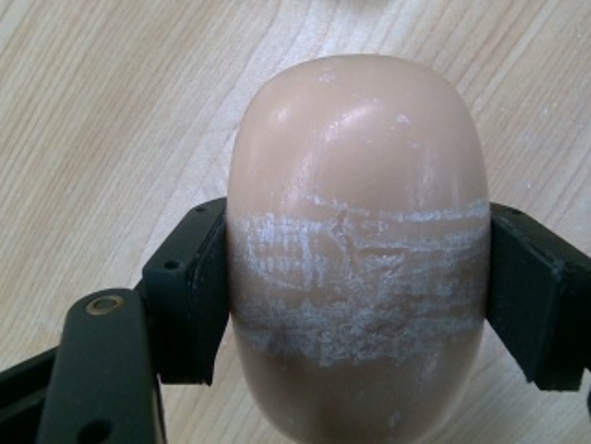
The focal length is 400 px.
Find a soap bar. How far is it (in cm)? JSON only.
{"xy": [357, 217], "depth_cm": 6.5}
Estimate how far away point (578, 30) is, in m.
0.13
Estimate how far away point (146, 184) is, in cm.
15.0
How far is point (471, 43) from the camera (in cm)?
13.2
